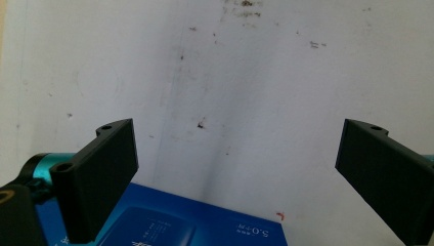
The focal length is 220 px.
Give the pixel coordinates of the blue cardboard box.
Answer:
(205, 225)

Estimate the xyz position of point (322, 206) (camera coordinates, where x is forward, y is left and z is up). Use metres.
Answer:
(0.244, -0.117, -0.092)

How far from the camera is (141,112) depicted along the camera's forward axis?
9.82 inches

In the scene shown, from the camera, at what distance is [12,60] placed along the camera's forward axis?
0.256 metres

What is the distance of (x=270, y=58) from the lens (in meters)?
0.230

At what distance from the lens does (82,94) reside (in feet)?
0.831

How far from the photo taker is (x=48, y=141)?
265 millimetres

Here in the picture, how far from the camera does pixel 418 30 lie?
8.48 inches

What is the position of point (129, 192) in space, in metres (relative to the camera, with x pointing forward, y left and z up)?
(0.242, 0.096, -0.075)

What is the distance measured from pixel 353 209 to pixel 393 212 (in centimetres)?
20.3

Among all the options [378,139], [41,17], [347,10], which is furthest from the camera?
[41,17]

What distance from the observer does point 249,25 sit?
0.749ft

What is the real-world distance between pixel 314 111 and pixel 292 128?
0.028 m

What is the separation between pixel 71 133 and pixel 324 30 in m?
0.302

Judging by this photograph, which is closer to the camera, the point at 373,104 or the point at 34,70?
the point at 373,104

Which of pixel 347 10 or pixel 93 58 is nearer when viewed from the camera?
pixel 347 10

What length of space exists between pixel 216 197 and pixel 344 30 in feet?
0.727

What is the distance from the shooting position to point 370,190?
8.2cm
